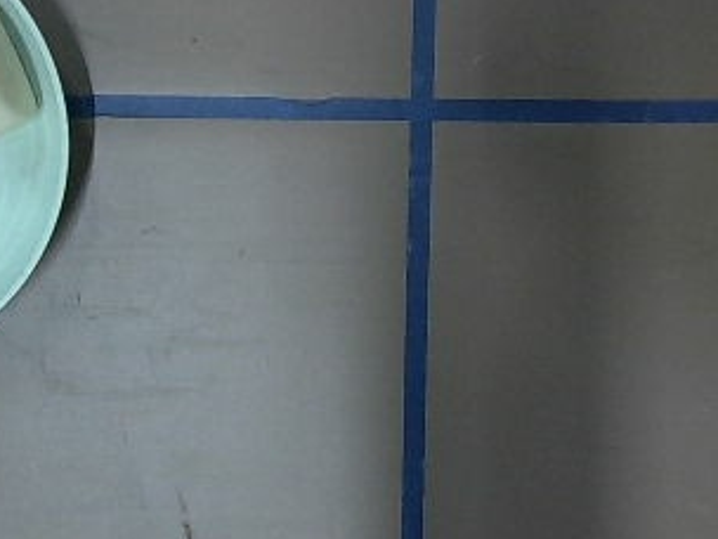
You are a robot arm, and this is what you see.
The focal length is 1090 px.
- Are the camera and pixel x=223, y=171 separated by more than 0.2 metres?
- yes
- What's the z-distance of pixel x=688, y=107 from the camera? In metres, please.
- 0.483 metres
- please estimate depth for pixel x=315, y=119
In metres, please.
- 0.480 metres
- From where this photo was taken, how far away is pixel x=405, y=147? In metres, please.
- 0.483 metres
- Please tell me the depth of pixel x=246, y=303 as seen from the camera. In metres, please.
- 0.494 metres
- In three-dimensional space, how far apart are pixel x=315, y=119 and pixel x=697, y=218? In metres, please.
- 0.176 metres
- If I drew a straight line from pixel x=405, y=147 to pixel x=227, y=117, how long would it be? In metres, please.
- 0.080 metres
